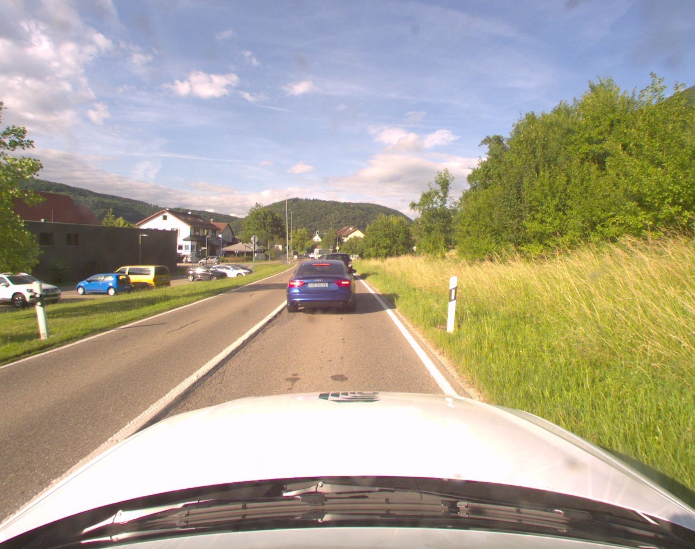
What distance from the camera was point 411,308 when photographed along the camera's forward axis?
9.27 meters

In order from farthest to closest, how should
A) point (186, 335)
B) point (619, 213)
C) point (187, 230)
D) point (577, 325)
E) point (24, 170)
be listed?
point (187, 230) > point (24, 170) > point (619, 213) > point (186, 335) > point (577, 325)

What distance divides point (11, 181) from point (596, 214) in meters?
16.7

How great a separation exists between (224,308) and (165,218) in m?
75.5

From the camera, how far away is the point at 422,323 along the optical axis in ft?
24.4

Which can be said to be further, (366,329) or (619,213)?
(619,213)

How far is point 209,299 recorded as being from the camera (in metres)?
13.1

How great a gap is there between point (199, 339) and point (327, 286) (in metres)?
3.26

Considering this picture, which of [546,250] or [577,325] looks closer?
[577,325]

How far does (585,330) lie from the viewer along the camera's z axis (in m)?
5.09

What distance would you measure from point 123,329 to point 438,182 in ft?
73.7

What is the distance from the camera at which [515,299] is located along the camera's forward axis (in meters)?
7.91

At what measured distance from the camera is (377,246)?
47295 millimetres

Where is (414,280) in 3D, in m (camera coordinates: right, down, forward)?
(2.89, 0.26, 16.07)

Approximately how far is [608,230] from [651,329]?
678 centimetres

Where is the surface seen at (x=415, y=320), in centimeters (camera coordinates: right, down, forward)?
(144, 96, 794)

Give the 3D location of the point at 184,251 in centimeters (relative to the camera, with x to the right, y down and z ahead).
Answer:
(-3188, -452, 7154)

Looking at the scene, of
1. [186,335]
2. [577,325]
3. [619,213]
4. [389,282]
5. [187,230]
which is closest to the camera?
[577,325]

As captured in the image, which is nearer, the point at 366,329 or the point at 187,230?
the point at 366,329

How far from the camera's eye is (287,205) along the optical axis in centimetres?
5336

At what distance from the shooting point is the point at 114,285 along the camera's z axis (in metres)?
25.0

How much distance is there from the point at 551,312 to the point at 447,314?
196cm

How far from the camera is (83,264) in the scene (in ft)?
120
